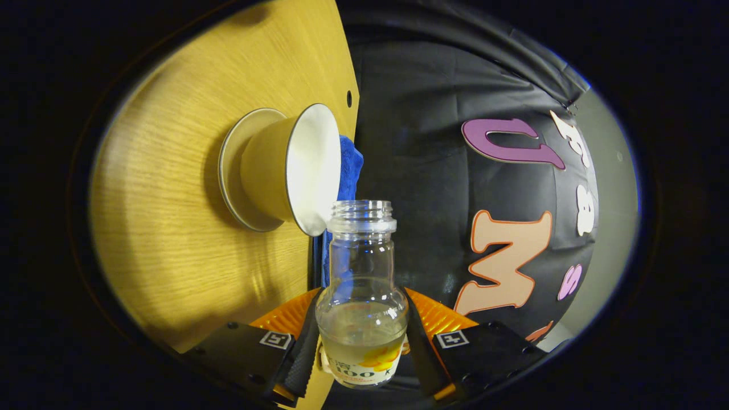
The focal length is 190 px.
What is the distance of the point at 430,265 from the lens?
0.479m

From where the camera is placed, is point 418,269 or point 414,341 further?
point 418,269

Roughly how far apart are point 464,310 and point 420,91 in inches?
32.66

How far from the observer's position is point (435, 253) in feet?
1.580

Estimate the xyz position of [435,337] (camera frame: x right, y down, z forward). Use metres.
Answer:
(0.035, 0.073, 0.065)

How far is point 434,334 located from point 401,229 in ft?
1.481

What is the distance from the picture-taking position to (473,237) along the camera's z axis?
0.458 metres

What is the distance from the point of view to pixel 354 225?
99 mm

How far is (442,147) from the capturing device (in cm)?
48.0

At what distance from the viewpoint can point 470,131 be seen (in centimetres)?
43.7

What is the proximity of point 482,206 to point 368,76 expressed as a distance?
2.138 feet

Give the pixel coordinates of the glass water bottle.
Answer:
(362,295)

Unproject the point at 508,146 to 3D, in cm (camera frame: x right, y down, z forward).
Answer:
(46.6, -23.3, 41.5)

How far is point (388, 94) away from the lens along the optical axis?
0.494 metres

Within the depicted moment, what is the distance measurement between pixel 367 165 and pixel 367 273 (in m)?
0.485

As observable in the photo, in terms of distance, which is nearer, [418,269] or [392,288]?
[392,288]

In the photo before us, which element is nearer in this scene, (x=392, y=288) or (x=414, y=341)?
(x=414, y=341)

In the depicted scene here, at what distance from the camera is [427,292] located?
0.470 m
